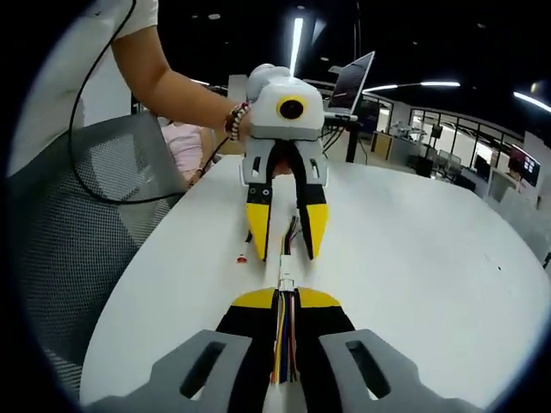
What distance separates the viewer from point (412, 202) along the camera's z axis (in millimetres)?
343

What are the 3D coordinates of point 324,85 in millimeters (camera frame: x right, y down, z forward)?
(1349, -3979, 4714)

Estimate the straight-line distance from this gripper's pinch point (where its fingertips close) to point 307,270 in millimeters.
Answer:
49

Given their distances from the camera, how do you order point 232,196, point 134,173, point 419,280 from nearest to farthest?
point 419,280 < point 134,173 < point 232,196

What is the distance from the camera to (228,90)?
4.761 meters

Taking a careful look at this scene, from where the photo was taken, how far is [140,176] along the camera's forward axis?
0.216m

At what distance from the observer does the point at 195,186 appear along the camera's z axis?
0.325 metres

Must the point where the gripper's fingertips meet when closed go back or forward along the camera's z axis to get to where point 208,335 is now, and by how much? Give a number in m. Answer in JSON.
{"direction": "back", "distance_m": 0.073}

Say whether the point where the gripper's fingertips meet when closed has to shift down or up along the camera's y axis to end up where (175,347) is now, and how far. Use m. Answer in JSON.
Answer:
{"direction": "down", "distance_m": 0.047}

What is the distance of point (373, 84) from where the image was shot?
4.001 metres

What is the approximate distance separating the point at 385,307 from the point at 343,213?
0.545ft

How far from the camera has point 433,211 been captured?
1.035 feet

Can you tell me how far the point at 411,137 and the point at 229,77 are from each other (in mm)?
5777

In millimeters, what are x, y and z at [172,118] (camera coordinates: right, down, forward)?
(-201, -169, 259)

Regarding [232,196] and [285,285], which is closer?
[285,285]

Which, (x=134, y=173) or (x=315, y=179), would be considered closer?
(x=315, y=179)

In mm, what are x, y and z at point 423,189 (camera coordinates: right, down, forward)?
(439, -63, 439)

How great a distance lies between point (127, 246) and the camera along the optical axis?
174 mm

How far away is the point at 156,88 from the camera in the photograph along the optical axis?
21.2 centimetres

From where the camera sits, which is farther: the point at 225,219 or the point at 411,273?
the point at 225,219

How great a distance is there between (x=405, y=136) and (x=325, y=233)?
536.3cm

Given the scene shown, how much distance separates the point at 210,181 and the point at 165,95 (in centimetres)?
19.8

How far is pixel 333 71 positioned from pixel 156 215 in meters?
5.488

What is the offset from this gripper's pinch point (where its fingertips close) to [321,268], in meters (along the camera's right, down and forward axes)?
(0.030, 0.004, 0.050)

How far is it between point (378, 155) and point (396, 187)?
4520mm

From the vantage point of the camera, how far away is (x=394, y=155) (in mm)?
3753

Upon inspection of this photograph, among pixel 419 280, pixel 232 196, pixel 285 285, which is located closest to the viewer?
pixel 285 285
